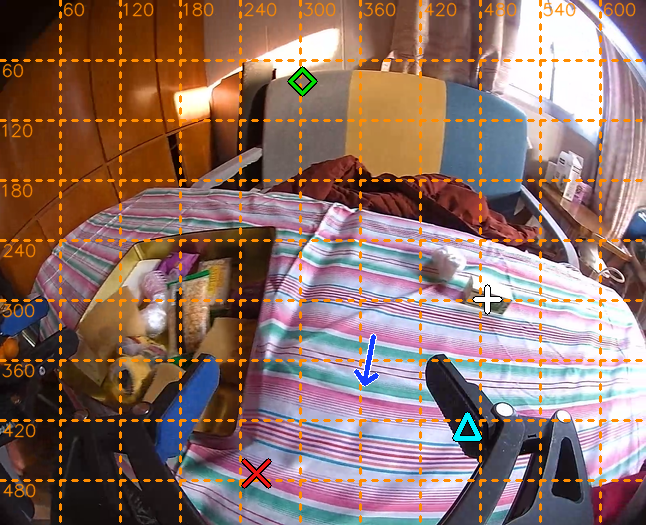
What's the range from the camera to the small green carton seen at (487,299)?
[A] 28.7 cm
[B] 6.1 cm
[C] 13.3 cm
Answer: [A] 28.7 cm
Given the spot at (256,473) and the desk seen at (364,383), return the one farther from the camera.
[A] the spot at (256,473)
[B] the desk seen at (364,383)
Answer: [B] the desk seen at (364,383)
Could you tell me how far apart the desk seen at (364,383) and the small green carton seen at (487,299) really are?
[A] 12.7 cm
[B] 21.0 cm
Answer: [B] 21.0 cm
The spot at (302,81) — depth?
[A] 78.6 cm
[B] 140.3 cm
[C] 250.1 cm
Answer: [A] 78.6 cm
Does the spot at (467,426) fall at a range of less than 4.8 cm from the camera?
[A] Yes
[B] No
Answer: [B] No
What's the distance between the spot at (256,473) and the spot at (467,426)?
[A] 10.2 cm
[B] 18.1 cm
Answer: [B] 18.1 cm
